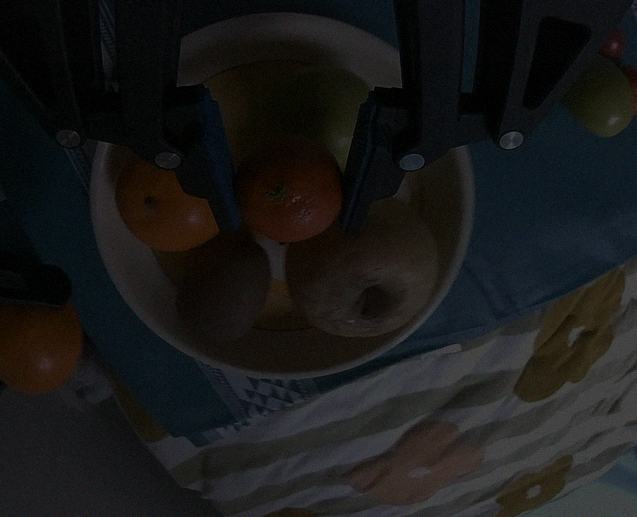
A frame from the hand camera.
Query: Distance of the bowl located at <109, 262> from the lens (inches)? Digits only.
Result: 6.3
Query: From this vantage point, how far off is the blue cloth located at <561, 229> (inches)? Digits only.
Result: 7.8
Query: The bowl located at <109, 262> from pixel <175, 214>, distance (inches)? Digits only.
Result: 2.4
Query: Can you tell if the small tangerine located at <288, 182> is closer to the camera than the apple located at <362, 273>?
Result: Yes
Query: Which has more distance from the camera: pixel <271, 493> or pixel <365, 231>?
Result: pixel <271, 493>
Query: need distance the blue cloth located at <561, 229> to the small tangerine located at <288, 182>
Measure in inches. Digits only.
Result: 8.3
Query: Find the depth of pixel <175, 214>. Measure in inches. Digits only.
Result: 5.3
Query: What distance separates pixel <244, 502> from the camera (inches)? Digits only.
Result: 21.7
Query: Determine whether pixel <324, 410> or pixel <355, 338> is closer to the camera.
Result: pixel <355, 338>
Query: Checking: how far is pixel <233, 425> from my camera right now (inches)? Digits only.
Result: 10.4
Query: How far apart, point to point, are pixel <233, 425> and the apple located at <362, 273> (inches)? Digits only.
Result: 8.4
